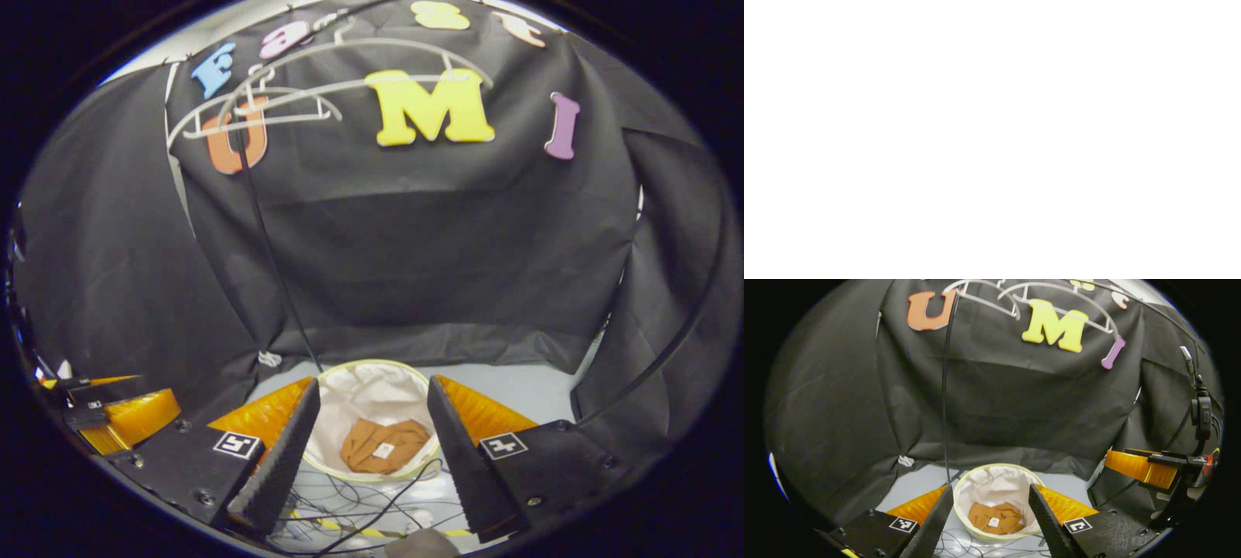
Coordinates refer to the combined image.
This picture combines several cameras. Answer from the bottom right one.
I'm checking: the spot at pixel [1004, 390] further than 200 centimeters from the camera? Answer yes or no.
No.
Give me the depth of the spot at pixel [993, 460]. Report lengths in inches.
38.9 inches, roughly.
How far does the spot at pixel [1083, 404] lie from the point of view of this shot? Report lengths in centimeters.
Roughly 82.1 centimeters.
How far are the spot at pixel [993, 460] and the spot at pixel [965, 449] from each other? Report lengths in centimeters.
I get 20.4 centimeters.
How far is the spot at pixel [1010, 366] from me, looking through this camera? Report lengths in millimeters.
716 millimeters.
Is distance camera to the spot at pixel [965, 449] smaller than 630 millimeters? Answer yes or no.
No.
